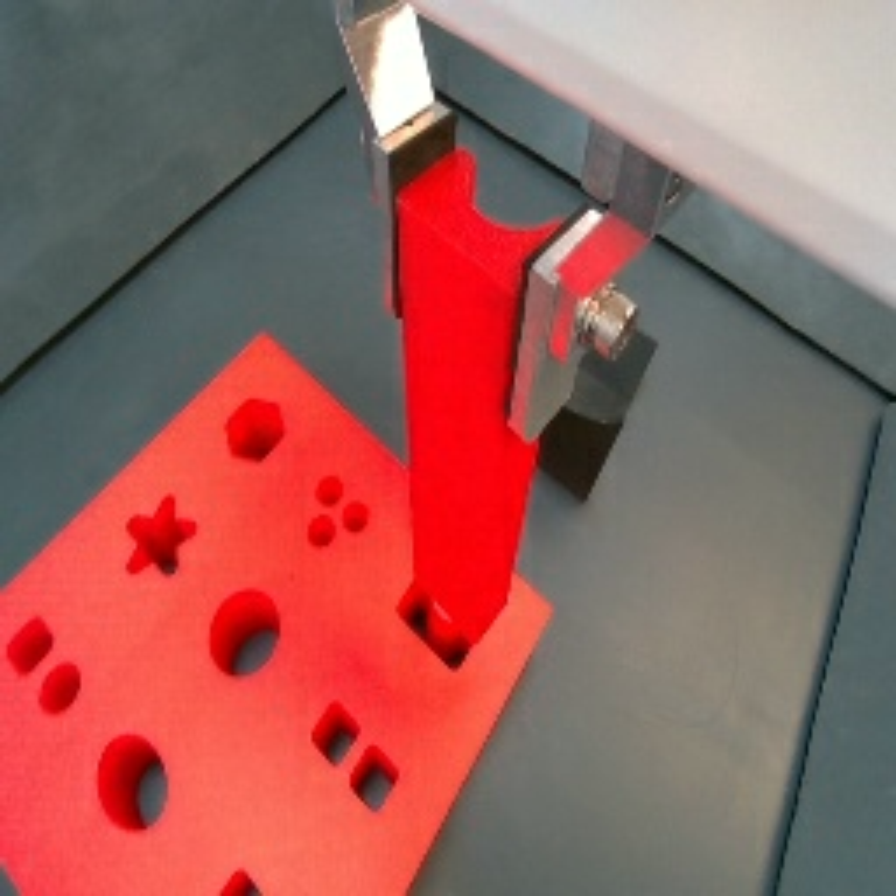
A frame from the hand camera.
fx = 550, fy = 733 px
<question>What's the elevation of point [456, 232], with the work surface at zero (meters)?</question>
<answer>0.244 m.</answer>
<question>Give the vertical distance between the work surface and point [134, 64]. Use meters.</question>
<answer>0.075 m.</answer>
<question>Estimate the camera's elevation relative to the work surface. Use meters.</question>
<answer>0.328 m.</answer>
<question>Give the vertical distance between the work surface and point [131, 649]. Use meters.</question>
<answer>0.048 m.</answer>
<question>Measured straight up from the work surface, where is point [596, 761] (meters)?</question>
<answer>0.000 m.</answer>
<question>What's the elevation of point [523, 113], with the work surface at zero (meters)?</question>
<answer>0.020 m.</answer>
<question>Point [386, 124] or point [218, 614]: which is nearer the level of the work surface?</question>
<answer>Point [218, 614].</answer>
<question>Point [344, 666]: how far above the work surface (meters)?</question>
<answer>0.048 m.</answer>
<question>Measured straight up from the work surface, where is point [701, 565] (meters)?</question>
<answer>0.000 m.</answer>
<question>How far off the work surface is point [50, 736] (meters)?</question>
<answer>0.049 m.</answer>
